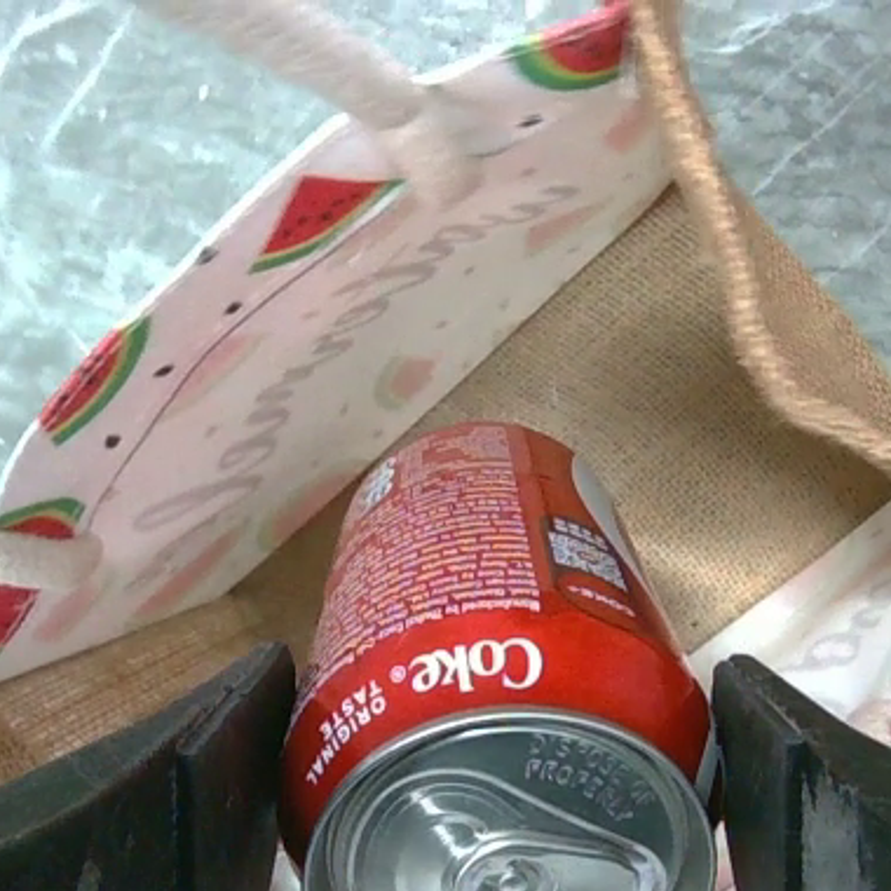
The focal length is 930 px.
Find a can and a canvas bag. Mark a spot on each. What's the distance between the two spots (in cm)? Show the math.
Can: at (500, 760), depth ≈ 11.0 cm
Canvas bag: at (735, 411), depth ≈ 28.0 cm
Difference across the image ≈ 9.3 cm
Depth difference = 28.0 − 11.0 = 17.0 cm
Total distance = √(difference across the image² + depth difference²) = √(9.3² + 17.0²) = 19.4 cm
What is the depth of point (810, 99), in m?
0.267
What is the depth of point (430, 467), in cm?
16.1
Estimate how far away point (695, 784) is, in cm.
11.8
